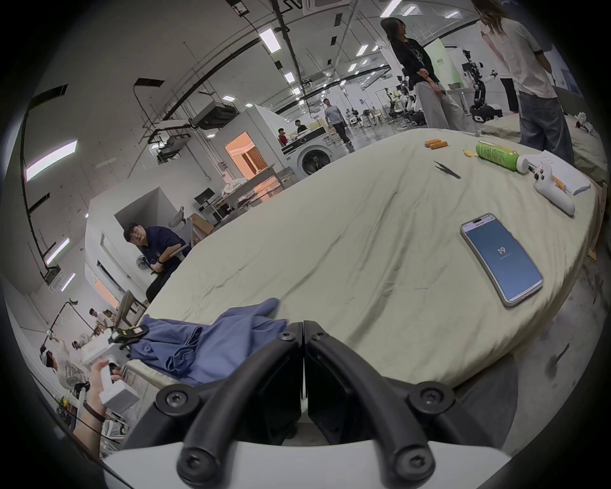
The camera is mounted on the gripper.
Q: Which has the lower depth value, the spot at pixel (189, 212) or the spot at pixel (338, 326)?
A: spot at pixel (338, 326)
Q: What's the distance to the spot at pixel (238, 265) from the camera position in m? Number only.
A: 0.581
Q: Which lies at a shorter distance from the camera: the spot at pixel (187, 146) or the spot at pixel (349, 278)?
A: spot at pixel (349, 278)
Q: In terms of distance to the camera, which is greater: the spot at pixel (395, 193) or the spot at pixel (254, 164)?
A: spot at pixel (254, 164)
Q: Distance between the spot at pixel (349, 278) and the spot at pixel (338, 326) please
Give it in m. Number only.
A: 0.088
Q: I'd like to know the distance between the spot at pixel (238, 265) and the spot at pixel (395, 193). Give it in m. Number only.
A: 0.524
